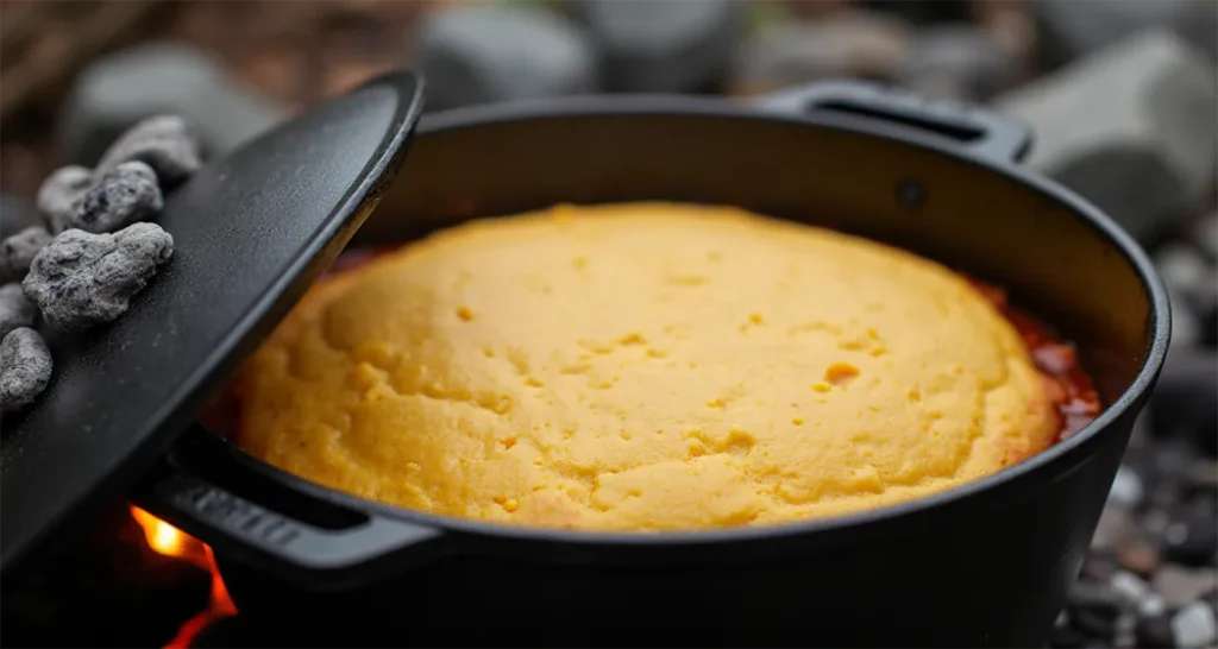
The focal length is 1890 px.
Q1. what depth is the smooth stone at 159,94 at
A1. 101 centimetres

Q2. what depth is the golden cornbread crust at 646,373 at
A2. 53 centimetres

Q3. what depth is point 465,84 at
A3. 108 centimetres

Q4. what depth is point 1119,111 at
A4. 94 centimetres

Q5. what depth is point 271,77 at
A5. 123 centimetres

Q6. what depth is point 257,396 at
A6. 55 centimetres

